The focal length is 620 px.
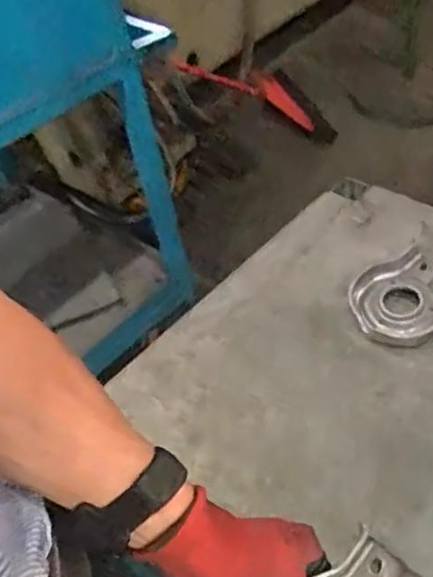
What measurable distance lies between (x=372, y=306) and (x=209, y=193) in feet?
5.53

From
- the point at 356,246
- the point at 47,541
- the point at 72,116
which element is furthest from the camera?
the point at 72,116

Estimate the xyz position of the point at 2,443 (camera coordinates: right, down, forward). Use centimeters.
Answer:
(-10.7, 8.0, 33.2)

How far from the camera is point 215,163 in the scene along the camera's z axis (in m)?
2.30

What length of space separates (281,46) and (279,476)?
222.1 cm

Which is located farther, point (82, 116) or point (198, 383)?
point (82, 116)

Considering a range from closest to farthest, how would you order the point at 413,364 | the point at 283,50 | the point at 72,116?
the point at 413,364 < the point at 72,116 < the point at 283,50

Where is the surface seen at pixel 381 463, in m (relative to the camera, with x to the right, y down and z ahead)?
(0.142, 0.152, 0.510)

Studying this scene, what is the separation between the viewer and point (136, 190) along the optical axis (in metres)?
1.96

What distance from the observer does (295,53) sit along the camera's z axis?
2521mm

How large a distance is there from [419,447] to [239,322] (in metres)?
0.23

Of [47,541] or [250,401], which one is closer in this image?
[47,541]

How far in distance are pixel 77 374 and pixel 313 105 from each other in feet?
7.59

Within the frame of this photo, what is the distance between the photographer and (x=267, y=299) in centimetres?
67.5

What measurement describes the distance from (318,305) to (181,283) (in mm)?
946

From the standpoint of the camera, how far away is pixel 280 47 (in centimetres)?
245.1

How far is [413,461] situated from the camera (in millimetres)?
505

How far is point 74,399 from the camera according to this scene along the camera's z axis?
34.4 centimetres

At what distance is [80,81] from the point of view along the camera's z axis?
115.1 centimetres

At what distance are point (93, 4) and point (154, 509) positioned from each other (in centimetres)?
96.7

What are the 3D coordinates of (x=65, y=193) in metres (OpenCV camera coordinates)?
(-0.437, -0.278, 2.005)

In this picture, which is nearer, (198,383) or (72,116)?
(198,383)

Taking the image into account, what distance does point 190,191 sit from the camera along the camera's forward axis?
2175 millimetres
